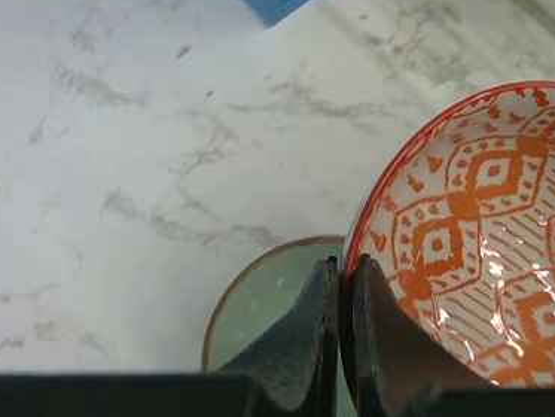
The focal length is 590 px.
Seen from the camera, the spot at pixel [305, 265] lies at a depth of 12.0 inches.
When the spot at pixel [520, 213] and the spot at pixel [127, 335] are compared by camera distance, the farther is the spot at pixel [127, 335].
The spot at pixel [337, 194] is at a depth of 14.4 inches.
